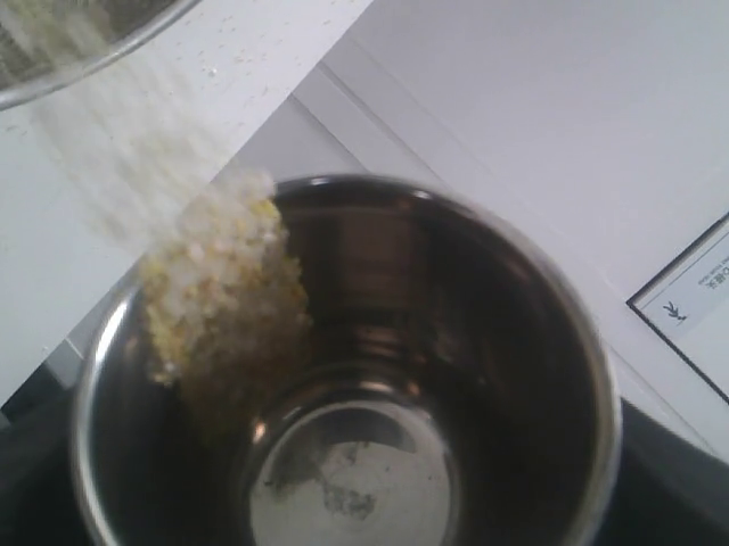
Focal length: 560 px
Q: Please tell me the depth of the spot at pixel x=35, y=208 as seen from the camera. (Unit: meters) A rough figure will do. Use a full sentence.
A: From the viewpoint of this photo, the spot at pixel x=35, y=208 is 0.29 meters away.
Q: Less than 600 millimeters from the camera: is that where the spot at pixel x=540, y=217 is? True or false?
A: false
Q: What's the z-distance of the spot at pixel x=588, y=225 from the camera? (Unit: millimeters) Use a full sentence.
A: From the viewpoint of this photo, the spot at pixel x=588, y=225 is 855 millimeters away.
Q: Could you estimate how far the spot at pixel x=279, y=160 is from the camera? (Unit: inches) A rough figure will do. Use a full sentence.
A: From the viewpoint of this photo, the spot at pixel x=279, y=160 is 41 inches away.
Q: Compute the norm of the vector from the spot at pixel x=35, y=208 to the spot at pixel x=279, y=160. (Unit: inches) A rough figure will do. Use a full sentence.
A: The distance of the spot at pixel x=35, y=208 from the spot at pixel x=279, y=160 is about 30 inches.
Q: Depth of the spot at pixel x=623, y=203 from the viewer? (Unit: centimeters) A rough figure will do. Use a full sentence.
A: The distance from the camera to the spot at pixel x=623, y=203 is 84 centimeters.
